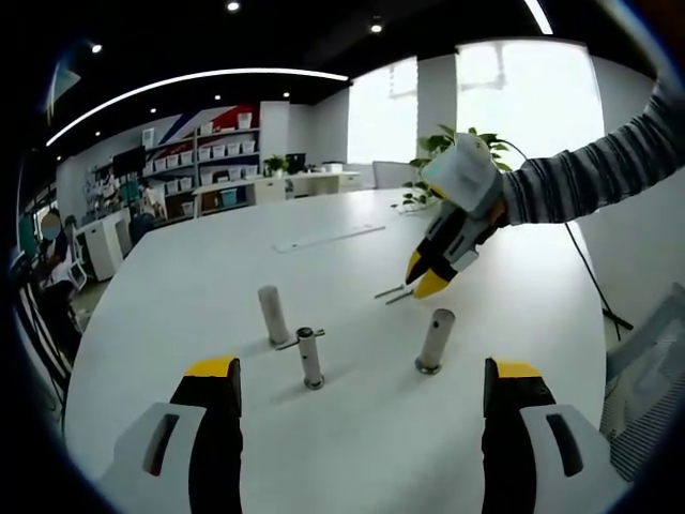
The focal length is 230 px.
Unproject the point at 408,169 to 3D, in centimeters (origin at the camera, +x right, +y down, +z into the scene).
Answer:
(42.6, -77.2, 175.2)

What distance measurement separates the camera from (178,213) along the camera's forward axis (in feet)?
11.59

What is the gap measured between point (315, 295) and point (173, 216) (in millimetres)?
4981

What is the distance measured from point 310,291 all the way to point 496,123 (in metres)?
2.70

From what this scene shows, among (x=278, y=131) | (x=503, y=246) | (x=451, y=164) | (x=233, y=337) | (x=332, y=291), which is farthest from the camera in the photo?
(x=278, y=131)

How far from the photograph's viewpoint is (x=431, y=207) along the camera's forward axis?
89.3 cm

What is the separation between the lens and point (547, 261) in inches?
16.61

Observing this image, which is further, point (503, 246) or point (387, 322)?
point (503, 246)

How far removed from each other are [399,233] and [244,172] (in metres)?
4.75

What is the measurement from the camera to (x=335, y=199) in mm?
985

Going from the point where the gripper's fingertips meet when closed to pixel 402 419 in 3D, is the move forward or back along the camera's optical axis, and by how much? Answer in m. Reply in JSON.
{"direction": "forward", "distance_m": 0.029}

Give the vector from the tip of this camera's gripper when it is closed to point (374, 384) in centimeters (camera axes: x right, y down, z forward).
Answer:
(1.1, 4.8, 6.2)

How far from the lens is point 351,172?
3.24m

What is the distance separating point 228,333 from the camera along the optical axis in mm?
224

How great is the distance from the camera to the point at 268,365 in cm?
19.0

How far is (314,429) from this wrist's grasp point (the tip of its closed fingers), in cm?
7.9

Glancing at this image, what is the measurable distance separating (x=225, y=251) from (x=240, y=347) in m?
0.32

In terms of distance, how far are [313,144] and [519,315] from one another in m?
5.85

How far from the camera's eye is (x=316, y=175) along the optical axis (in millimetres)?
3163

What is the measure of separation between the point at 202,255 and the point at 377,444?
489 mm

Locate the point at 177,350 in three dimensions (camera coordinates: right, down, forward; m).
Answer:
(-0.205, 0.101, 0.184)

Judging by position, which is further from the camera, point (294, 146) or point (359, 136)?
point (294, 146)

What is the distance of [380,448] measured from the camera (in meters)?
0.12

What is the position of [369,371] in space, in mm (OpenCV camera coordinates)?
(12, 100, 192)

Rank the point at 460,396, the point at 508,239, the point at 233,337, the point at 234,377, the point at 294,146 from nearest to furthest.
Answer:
the point at 234,377
the point at 460,396
the point at 233,337
the point at 508,239
the point at 294,146

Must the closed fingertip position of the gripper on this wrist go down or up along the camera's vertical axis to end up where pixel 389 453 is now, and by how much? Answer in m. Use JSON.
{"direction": "down", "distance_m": 0.077}

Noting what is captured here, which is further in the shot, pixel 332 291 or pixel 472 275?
pixel 472 275
